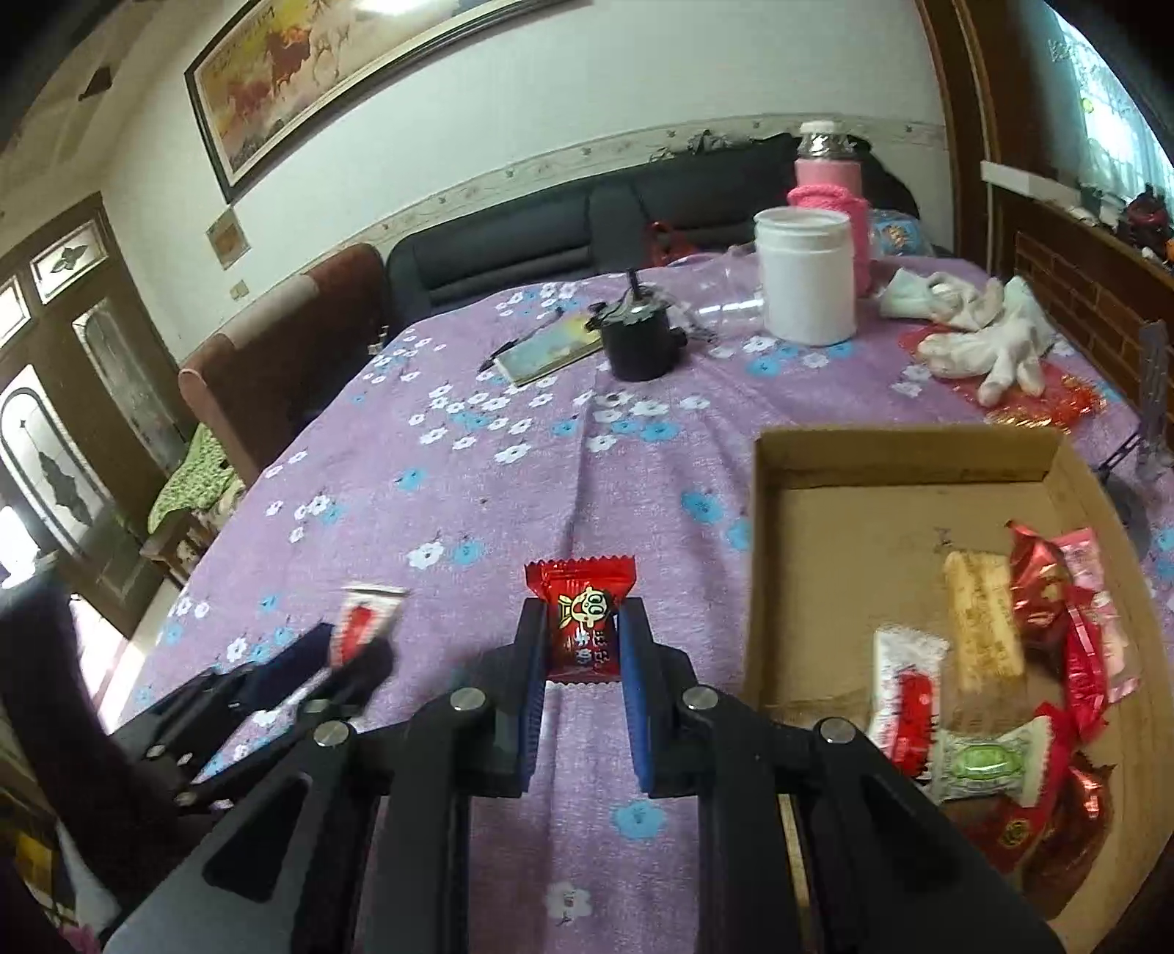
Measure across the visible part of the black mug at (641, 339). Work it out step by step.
True size ≈ 7.2 cm
Edge pixels: (618, 298), (662, 376)
Apparent size = √((662 - 618)² + (376 - 298)²) = 90 px
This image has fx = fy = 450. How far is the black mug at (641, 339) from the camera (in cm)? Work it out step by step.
Distance from the camera = focal length · true size / apparent size = 450 · 7.2 / 90 = 36.0 cm
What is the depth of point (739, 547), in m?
0.22
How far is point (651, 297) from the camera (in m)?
0.34
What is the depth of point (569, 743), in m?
0.17
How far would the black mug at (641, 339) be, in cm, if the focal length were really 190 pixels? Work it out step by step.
Distance from the camera = focal length · true size / apparent size = 190 · 7.2 / 90 = 15.2 cm
